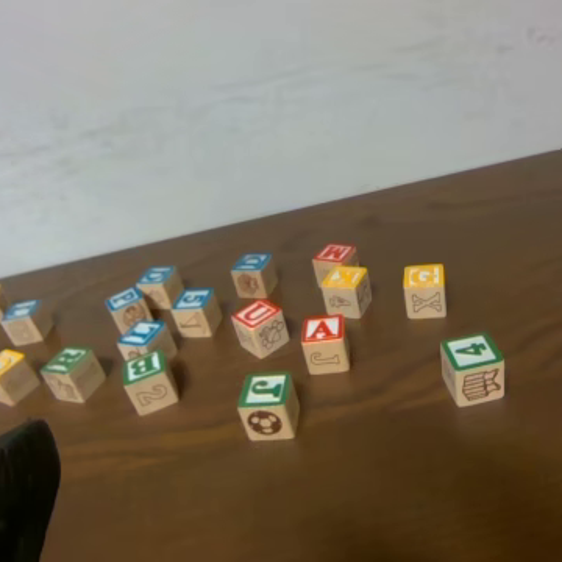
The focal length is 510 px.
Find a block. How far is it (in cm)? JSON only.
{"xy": [472, 356], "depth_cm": 30.5}
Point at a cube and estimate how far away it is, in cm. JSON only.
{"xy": [149, 383], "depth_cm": 35.4}
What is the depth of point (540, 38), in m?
0.564
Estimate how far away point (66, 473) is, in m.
0.332
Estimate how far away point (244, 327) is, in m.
0.384
